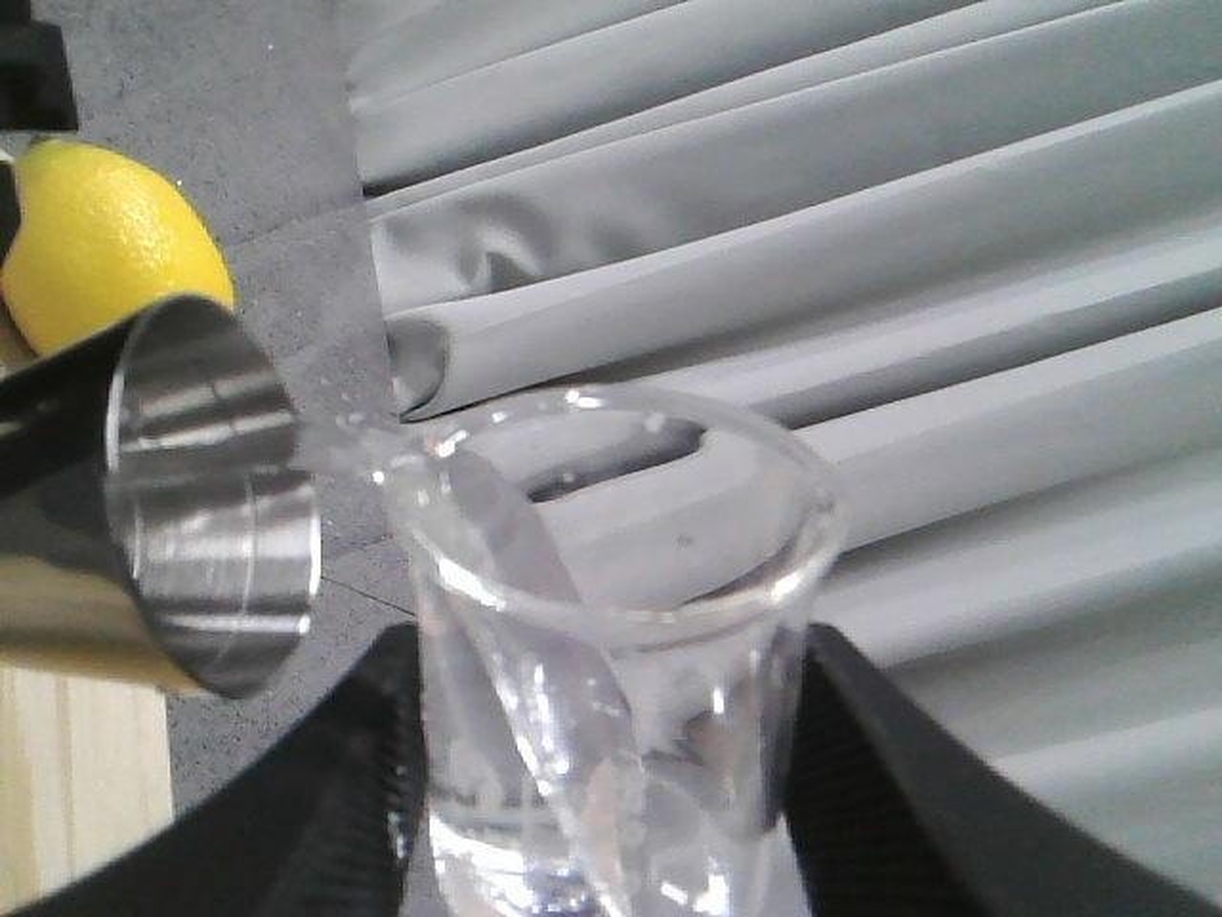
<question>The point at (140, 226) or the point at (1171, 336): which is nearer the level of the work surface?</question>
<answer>the point at (140, 226)</answer>
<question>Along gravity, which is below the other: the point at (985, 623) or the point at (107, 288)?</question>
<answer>the point at (107, 288)</answer>
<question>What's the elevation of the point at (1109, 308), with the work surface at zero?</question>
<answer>49.1cm</answer>
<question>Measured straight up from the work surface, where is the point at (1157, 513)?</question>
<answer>47.2cm</answer>
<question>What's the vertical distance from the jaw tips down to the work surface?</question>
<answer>18.9cm</answer>
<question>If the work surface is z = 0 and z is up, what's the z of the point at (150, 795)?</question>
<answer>0.0cm</answer>
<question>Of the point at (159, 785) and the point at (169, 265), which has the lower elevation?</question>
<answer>the point at (159, 785)</answer>
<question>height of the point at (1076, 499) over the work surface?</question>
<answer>43.9cm</answer>
